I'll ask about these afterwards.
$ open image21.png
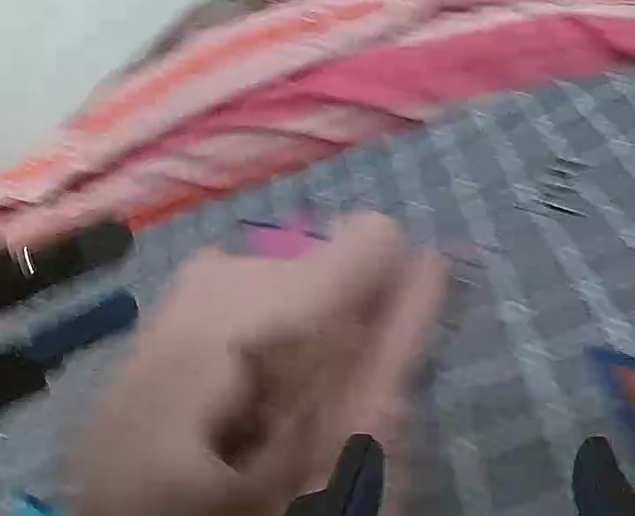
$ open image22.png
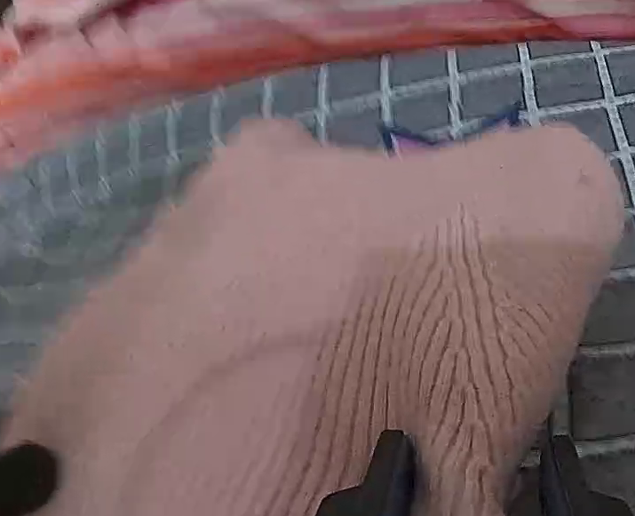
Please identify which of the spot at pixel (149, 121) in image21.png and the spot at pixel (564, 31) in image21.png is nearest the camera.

the spot at pixel (564, 31) in image21.png

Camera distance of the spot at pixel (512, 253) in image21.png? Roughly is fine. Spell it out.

thirty-two centimetres

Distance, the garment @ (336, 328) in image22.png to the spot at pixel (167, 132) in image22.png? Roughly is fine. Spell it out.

thirty-one centimetres

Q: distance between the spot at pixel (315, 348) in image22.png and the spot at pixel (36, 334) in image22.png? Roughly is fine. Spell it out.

twenty-six centimetres

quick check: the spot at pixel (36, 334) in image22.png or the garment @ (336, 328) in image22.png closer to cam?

the garment @ (336, 328) in image22.png

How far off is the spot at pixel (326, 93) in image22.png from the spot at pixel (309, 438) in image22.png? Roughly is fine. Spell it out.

twenty-six centimetres

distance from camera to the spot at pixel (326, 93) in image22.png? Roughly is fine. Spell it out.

thirty-four centimetres

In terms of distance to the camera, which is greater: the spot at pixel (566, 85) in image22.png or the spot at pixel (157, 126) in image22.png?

the spot at pixel (157, 126) in image22.png

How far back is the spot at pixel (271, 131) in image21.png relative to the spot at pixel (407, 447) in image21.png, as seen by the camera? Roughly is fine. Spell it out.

thirty-eight centimetres

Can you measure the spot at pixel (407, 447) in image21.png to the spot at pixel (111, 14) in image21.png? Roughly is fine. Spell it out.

ninety-four centimetres

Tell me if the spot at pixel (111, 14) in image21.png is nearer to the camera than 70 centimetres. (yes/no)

no

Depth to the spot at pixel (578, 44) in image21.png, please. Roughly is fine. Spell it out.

forty-five centimetres

